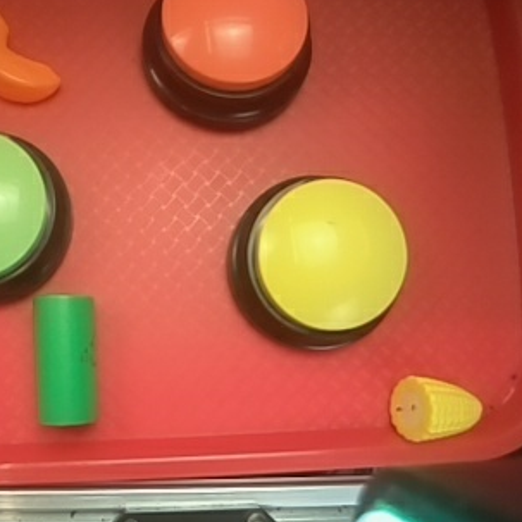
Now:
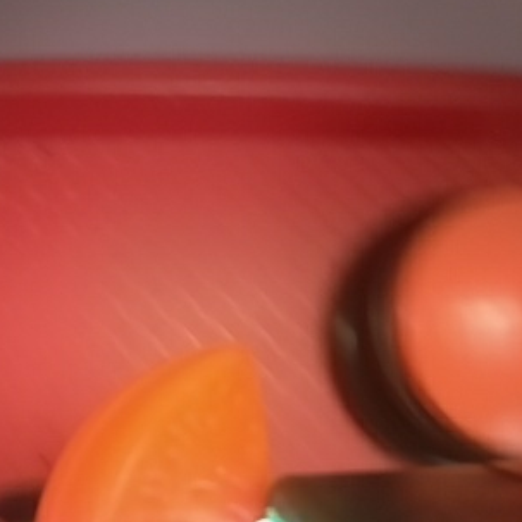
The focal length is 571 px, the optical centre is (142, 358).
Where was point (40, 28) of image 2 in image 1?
out of view
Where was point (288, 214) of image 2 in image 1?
out of view
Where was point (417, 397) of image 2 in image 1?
[173, 60]
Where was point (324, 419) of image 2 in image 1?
[141, 100]
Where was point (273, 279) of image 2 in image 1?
[110, 25]
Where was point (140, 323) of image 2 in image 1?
[34, 51]
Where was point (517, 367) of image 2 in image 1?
[223, 38]
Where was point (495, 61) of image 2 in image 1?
out of view
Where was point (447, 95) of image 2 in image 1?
out of view
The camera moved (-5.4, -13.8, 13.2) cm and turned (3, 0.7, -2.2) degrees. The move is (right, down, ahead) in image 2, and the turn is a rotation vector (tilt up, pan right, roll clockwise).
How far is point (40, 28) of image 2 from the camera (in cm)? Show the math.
In image 1: out of view, so can't triangulate
Depth ≈ 15.2 cm
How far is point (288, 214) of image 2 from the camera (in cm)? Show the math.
In image 1: out of view, so can't triangulate
Depth ≈ 17.5 cm
